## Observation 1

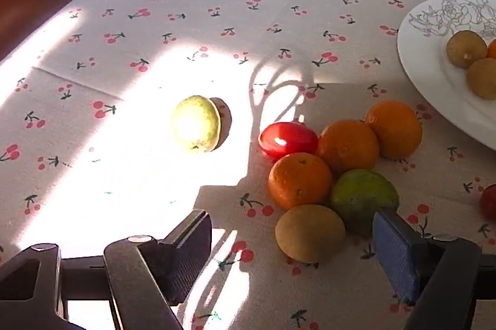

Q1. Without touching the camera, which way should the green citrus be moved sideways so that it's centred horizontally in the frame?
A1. Left

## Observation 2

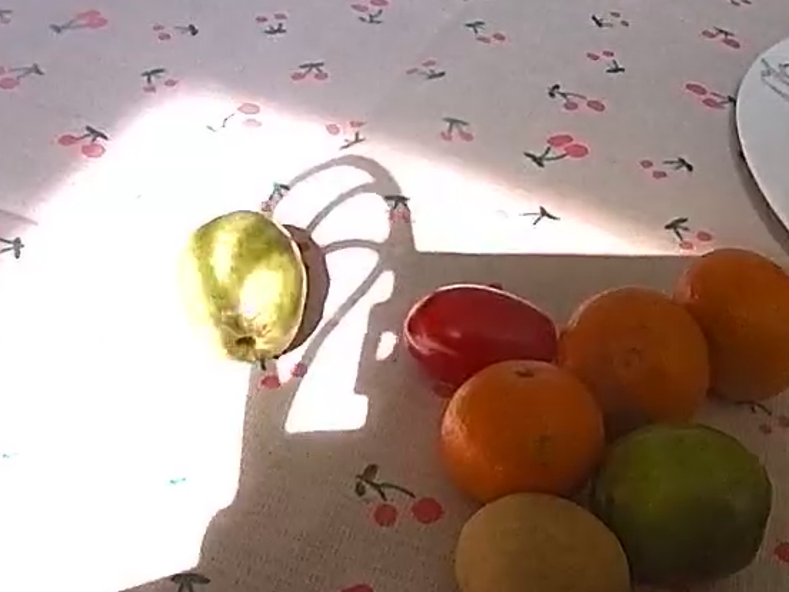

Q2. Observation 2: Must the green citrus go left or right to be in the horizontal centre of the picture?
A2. Left

